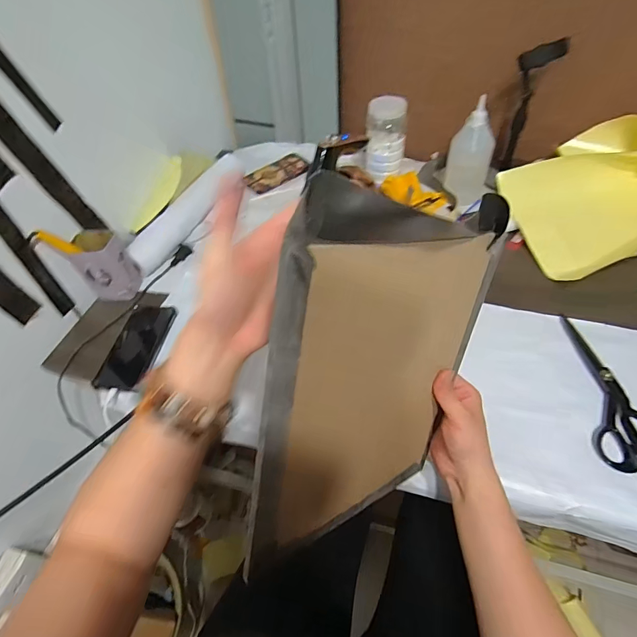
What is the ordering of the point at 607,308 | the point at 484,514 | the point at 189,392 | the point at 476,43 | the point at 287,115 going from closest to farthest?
the point at 189,392 < the point at 484,514 < the point at 607,308 < the point at 476,43 < the point at 287,115

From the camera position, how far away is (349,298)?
27.6cm

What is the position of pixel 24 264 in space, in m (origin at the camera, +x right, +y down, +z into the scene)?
(-0.456, -0.084, 0.615)

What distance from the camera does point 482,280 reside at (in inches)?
14.90

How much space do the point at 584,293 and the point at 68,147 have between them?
2.878 ft

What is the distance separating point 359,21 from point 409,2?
0.102m

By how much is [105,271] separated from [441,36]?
77.6 cm

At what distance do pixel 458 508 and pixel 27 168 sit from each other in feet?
2.432

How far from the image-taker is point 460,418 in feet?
1.321

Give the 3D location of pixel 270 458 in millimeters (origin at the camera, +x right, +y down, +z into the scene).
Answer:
(-35, 101, 286)

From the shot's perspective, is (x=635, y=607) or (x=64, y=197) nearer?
(x=64, y=197)

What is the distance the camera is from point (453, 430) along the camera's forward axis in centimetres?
40.8

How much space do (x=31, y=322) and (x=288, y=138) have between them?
691 mm

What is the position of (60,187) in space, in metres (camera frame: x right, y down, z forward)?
(-0.422, -0.213, 0.646)

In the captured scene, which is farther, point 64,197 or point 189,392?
point 64,197

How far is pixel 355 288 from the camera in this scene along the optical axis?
27.4cm

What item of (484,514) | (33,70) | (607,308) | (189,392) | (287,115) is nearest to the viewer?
(189,392)

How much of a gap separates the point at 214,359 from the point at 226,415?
0.052 m

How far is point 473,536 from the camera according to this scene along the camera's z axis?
0.395 m

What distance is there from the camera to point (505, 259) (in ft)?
2.354

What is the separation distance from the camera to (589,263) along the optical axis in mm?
678

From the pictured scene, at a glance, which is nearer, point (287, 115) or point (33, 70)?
point (33, 70)

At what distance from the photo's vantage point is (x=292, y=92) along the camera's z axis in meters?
0.901
